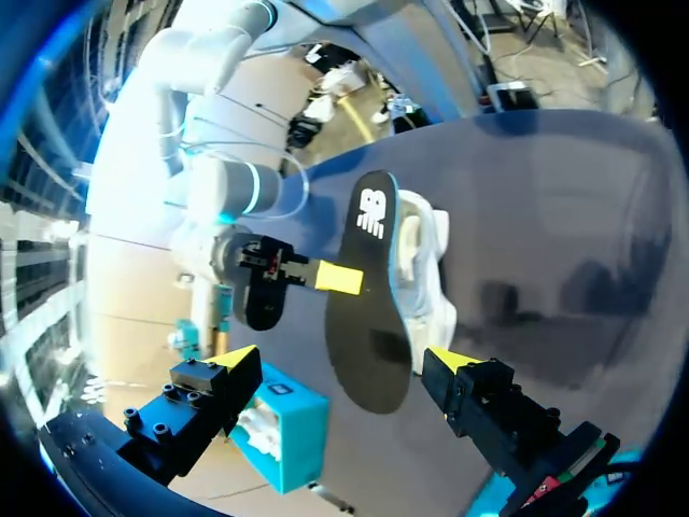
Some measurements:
The point at x=516, y=229 has a depth from the camera of 28.2 cm.
Relative to the camera, the point at x=473, y=372 sits at a depth of 6.7 cm.
Given the point at x=327, y=388 and the point at x=181, y=186, the farther one from the lens is the point at x=181, y=186.
